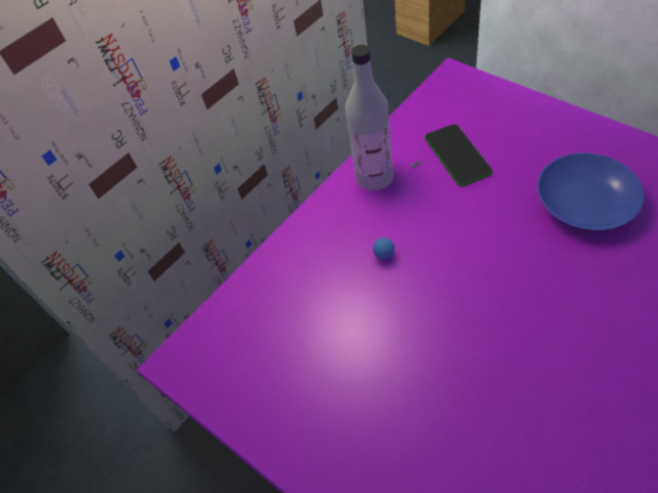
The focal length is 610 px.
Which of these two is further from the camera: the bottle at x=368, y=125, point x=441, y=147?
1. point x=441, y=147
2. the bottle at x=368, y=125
1
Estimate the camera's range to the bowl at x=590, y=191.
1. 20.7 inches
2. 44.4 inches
2
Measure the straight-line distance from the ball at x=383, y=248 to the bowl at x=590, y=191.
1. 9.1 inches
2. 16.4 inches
2
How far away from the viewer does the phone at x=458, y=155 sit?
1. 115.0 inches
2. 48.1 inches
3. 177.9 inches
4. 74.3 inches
2
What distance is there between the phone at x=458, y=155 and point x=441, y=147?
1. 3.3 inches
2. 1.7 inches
2
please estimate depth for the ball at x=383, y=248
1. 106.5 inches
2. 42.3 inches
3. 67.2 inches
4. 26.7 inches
2
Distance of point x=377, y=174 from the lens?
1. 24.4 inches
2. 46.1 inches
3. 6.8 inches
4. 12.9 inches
2
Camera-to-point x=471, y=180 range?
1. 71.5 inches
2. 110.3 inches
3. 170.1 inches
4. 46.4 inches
4
